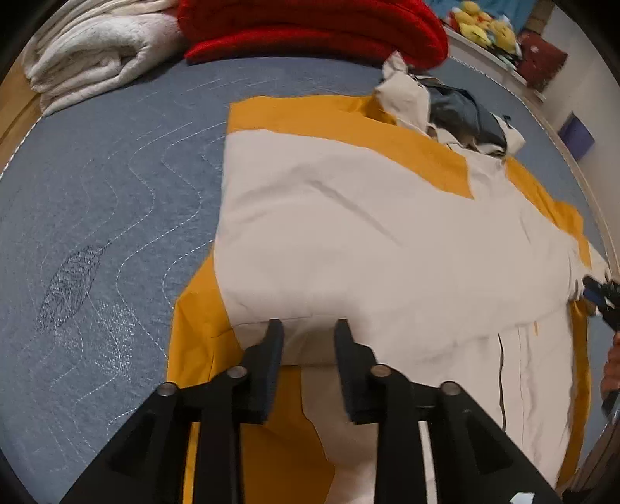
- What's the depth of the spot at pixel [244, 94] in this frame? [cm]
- about 29 cm
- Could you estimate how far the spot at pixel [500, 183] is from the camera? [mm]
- about 261 mm
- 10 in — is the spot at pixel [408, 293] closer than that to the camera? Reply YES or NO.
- YES
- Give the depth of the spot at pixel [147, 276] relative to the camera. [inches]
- about 7 in
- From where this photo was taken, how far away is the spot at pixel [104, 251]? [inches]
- about 7 in
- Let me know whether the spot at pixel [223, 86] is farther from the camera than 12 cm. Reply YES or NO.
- YES
